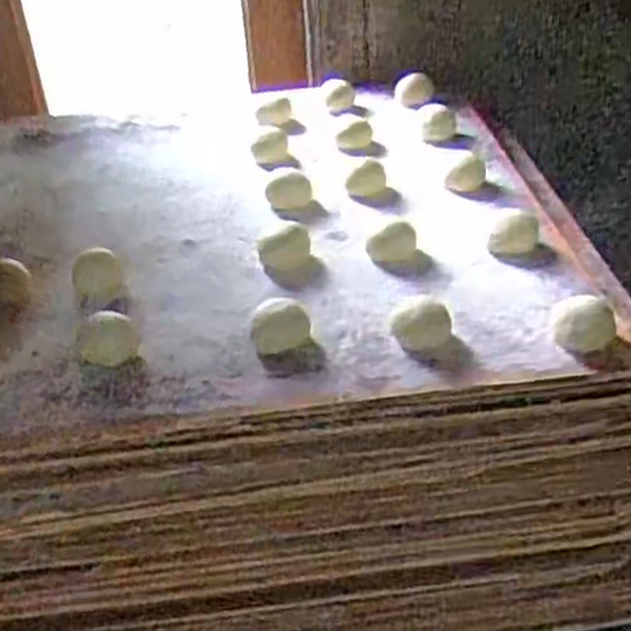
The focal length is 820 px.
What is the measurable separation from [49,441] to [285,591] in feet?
0.576

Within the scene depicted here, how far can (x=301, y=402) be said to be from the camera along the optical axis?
42.3 cm

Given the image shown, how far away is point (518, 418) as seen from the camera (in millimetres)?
441

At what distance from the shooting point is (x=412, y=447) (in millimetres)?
445

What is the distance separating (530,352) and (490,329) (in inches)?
1.03

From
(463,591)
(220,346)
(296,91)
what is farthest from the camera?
(296,91)

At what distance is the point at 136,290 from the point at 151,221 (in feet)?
0.324

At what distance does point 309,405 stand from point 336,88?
0.399 metres

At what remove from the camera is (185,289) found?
20.31 inches

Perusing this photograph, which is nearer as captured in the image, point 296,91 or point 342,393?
point 342,393

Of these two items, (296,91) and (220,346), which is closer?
(220,346)

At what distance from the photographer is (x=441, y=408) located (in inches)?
16.94

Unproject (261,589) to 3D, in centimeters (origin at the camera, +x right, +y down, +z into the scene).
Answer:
(-3.3, 16.5, 49.7)

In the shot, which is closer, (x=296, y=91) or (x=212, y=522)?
(x=212, y=522)

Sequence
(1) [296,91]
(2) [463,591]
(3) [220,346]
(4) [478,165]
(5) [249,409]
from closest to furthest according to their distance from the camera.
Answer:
(5) [249,409]
(3) [220,346]
(2) [463,591]
(4) [478,165]
(1) [296,91]

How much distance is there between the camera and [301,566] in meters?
0.489

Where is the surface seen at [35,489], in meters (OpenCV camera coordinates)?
(-0.150, 0.093, 0.436)

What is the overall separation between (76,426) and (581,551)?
312 mm

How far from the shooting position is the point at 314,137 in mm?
687

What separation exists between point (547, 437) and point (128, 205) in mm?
349

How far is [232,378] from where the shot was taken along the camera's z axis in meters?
0.442

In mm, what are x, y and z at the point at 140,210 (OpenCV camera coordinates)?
(-130, -78, 607)

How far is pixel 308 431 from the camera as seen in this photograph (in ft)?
1.410
